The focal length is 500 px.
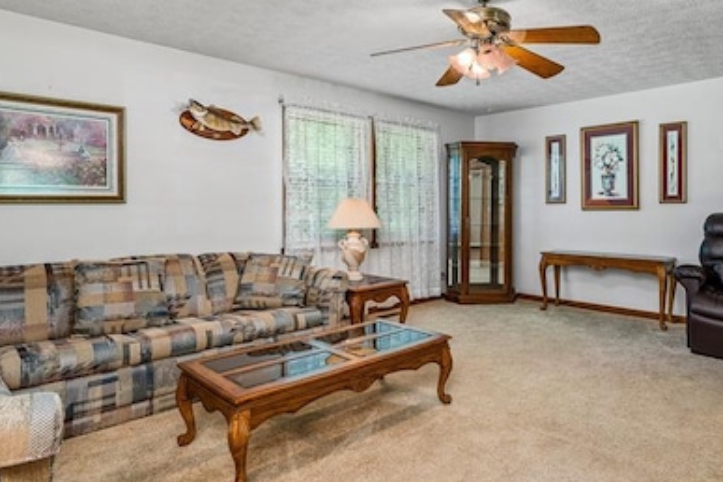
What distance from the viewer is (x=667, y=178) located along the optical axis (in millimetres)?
4696

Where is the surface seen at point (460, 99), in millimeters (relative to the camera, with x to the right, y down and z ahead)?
(1160, -1626, 5527)

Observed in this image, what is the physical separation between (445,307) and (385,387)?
8.57ft

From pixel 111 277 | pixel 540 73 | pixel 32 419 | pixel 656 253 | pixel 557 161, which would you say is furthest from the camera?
pixel 557 161

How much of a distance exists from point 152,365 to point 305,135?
2.46 metres

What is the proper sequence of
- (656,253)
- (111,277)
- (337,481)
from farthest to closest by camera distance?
(656,253) > (111,277) > (337,481)

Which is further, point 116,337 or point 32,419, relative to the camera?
point 116,337

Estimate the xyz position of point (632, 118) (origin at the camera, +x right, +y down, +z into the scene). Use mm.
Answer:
(2923, -1315, 4926)

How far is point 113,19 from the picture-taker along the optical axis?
136 inches

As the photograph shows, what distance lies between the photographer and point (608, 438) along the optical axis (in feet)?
8.18

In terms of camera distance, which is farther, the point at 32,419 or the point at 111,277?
the point at 111,277

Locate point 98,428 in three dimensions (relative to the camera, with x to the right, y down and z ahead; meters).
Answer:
(-1.35, 0.97, 2.98)

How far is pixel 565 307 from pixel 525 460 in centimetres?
365

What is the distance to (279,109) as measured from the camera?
4622 mm

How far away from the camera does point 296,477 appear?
236 centimetres

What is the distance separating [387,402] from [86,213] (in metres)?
2.45

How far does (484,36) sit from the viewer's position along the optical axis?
2.52 metres

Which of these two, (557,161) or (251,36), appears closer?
(251,36)

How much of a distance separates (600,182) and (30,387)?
5.15 meters

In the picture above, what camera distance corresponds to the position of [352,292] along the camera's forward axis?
3983 millimetres

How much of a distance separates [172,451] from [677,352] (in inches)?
141

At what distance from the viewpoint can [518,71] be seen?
4314mm

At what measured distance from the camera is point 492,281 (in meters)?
6.05
